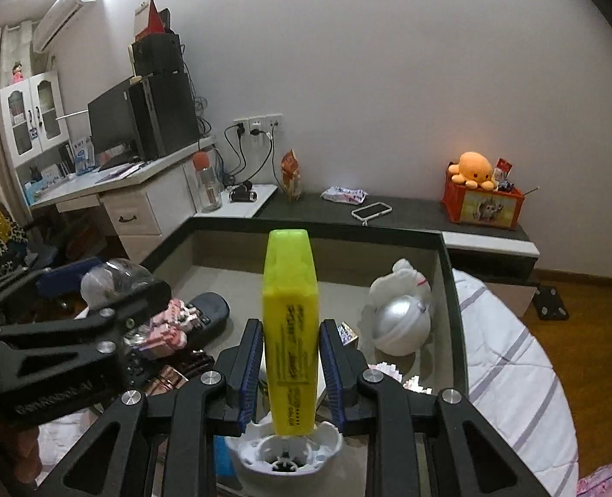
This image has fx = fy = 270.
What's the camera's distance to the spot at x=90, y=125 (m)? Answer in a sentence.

Measured from the camera, the spot at x=90, y=125 is 1.072 metres away.

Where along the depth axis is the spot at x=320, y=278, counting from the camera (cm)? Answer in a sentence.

The spot at x=320, y=278 sits 25.9 centimetres from the camera.

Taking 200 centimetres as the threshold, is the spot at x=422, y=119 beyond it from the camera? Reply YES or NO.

NO

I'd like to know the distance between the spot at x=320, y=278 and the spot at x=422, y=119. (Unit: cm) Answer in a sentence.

Taking depth into account, the spot at x=320, y=278 and the spot at x=422, y=119 are 98.5 centimetres apart.

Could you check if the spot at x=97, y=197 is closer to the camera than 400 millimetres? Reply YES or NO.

NO

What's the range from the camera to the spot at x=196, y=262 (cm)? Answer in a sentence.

The spot at x=196, y=262 lies at roughly 29.5 centimetres from the camera.

